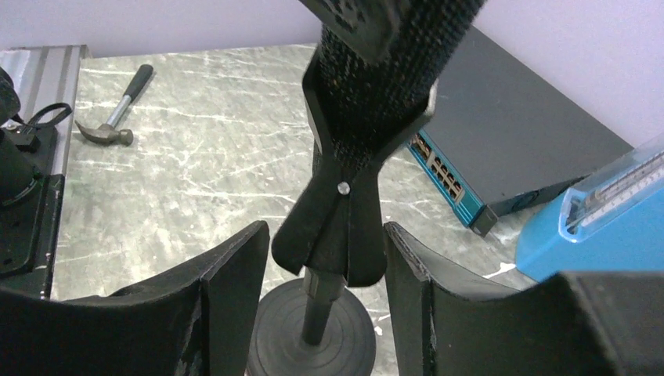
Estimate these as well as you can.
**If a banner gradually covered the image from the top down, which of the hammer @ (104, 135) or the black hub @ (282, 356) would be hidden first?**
the hammer

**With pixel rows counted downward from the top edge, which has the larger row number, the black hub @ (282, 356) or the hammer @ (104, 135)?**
the black hub

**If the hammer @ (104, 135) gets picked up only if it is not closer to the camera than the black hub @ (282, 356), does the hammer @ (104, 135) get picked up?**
yes

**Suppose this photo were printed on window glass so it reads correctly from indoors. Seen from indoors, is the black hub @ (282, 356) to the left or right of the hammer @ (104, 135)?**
right

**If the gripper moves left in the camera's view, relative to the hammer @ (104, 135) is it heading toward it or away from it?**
toward it

